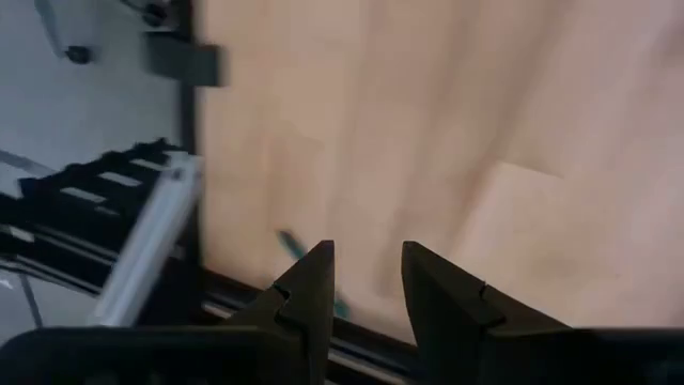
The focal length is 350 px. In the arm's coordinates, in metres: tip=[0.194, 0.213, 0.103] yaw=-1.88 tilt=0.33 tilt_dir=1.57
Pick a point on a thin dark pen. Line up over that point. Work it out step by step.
Thin dark pen: at (289, 245)
Going straight down, the gripper lands at: (415, 147)
Error right in the image: about -0.086 m
Error up in the image: about -0.087 m
Image right, in the arm's axes = (cos(yaw), sin(yaw)) = (cos(-1.88), sin(-1.88)) = (-0.304, -0.953)
Image up, in the arm's axes = (-sin(yaw), cos(yaw)) = (0.953, -0.304)
Move = error right * image right + error up * image up = -0.086 * (-0.304, -0.953) + (-0.087) * (0.953, -0.304) = (-0.057, 0.108) m
Goal = tip + move = (0.194, 0.213) + (-0.057, 0.108) = (0.137, 0.321) m
Distance to move = sqrt((-0.057)^2 + 0.108^2) = 0.122 m
Lined up before moving (within 0.02 m)? 0.122 >= 0.02, so no
